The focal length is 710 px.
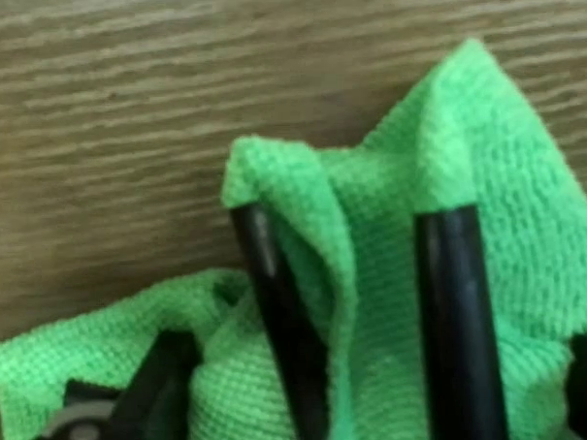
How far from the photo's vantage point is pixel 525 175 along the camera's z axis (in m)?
0.137

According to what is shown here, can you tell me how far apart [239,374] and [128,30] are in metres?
0.073

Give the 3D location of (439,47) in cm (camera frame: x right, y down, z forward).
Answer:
(2.9, -3.4, 14.6)

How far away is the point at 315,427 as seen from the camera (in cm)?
13.8

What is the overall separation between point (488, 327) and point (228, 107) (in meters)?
0.068

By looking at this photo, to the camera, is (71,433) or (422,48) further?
(422,48)

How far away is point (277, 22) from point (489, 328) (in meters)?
0.072

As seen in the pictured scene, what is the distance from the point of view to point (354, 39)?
146 millimetres

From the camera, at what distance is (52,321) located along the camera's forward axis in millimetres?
159

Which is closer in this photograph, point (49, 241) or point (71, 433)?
point (71, 433)

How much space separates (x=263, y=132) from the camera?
0.150m

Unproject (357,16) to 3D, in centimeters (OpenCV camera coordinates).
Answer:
(1.2, -4.0, 14.5)

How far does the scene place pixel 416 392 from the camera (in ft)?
0.471

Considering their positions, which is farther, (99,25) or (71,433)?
(99,25)

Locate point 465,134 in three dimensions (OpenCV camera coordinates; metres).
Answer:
(0.032, -0.016, 0.135)

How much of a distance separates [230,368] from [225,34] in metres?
0.067

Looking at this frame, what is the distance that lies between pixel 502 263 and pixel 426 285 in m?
0.024

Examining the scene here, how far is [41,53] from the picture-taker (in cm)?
14.7

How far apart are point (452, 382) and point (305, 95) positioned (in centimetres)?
6.4

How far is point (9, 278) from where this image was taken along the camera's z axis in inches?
6.18

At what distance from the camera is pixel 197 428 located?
0.144 meters
